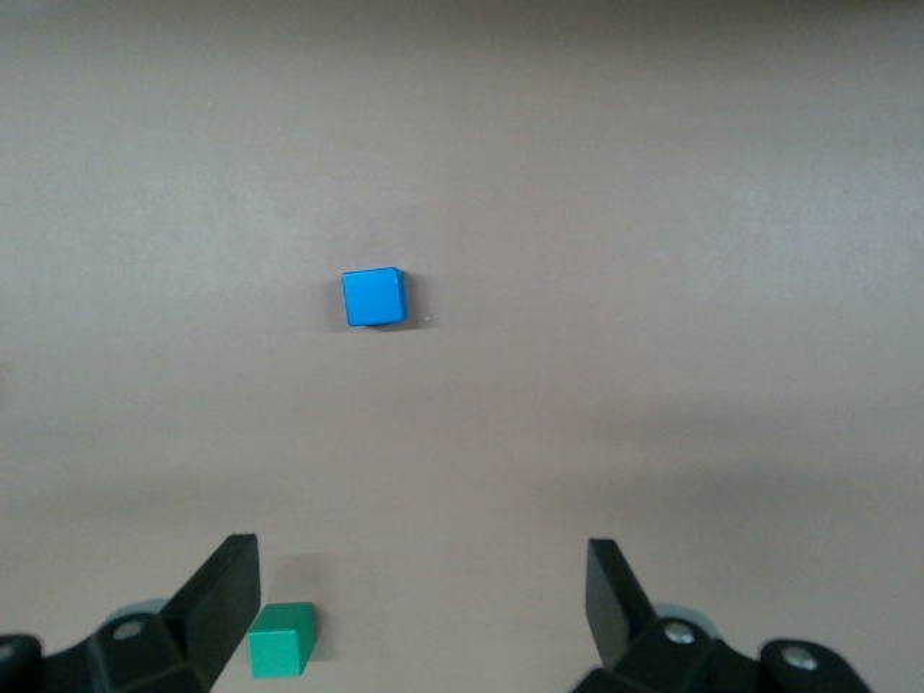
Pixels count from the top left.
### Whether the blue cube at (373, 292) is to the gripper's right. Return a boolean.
false

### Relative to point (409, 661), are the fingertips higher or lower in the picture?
higher

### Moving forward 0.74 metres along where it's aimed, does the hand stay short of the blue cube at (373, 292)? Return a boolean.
false

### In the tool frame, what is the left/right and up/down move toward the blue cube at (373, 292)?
0.069 metres left / 0.070 metres up

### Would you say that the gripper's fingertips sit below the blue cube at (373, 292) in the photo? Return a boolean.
true

